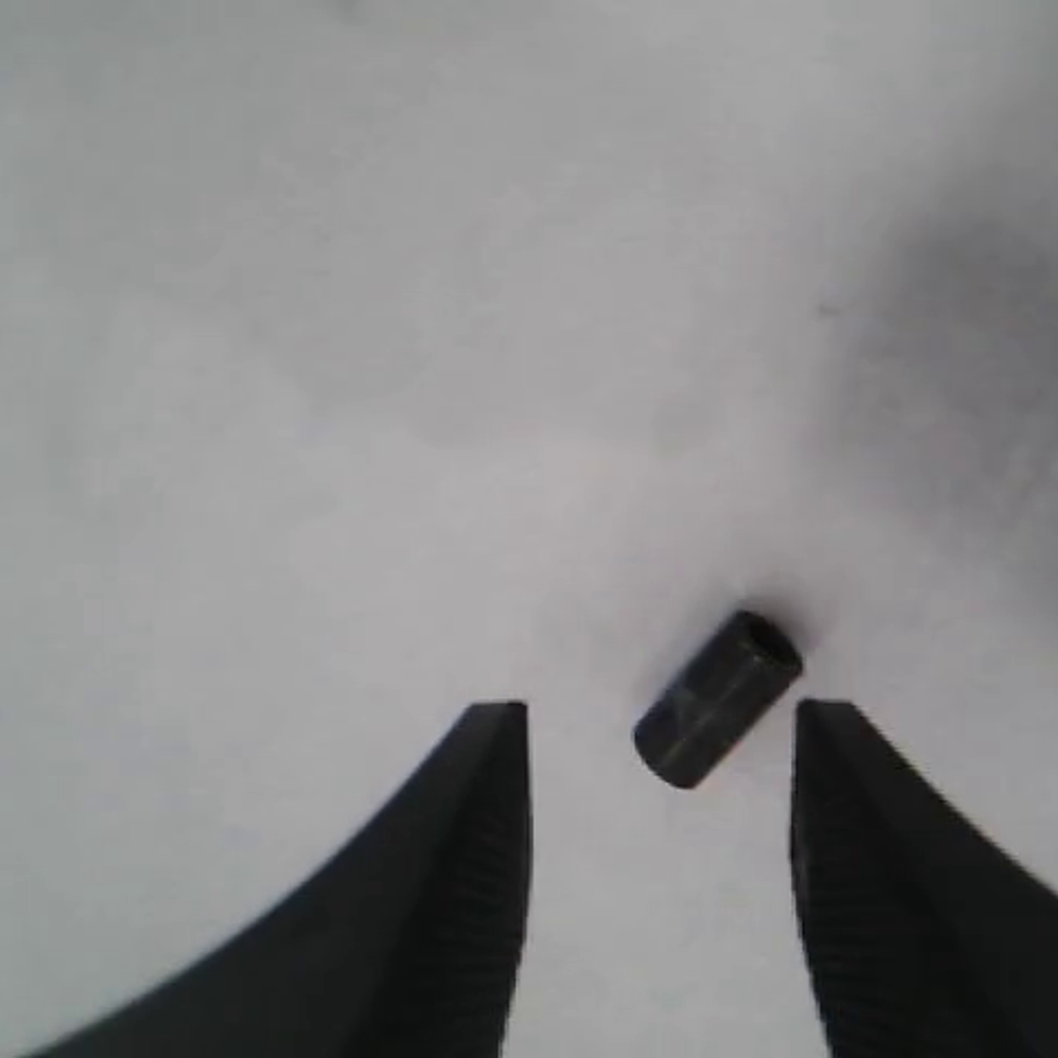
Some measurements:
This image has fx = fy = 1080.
In this image, the depth of the sleeve is roughly 0.214 m.
The object referred to as the sleeve is roughly 0.039 m long.
The real-world width of the sleeve is close to 0.018 m.
